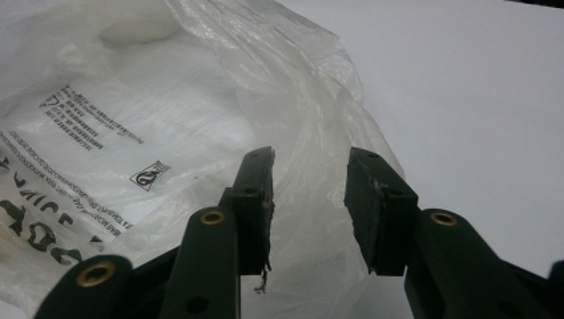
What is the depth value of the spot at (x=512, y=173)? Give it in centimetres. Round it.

19 cm

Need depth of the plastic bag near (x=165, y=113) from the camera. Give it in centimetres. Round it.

22 cm

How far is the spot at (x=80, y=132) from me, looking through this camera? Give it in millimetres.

205 mm

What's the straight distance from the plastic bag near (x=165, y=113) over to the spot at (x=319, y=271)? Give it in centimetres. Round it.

16 cm

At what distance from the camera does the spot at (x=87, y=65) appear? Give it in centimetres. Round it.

25 cm

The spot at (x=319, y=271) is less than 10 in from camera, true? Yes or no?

yes

